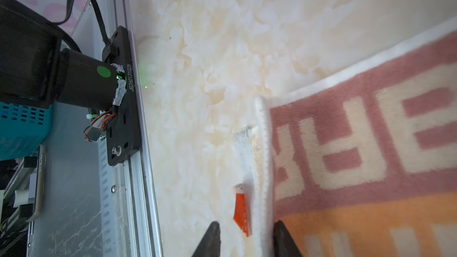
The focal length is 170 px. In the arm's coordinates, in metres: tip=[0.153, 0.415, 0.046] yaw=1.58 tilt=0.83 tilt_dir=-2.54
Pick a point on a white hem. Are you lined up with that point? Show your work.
White hem: at (264, 193)
Going straight down, the gripper lands at: (264, 218)
Gap right in the picture ≈ 0.001 m
Gap up in the picture ≈ 0.015 m
Picture right, in the arm's axes = (cos(yaw), sin(yaw)) = (cos(1.58), sin(1.58)) = (-0.009, 1.000)
Picture up, in the arm's axes = (-sin(yaw), cos(yaw)) = (-1.000, -0.009)
Move = gap right × picture right + gap up × picture up = 0.001 × (-0.009, 1.000) + 0.015 × (-1.000, -0.009) = (-0.015, 0.001) m
New position = tip + move = (0.153, 0.415) + (-0.015, 0.001) = (0.138, 0.416) m
Length of the move = √((-0.015)² + 0.001²) = 0.015 m
Lined up (within 0.02 m)? 0.015 < 0.02, so yes
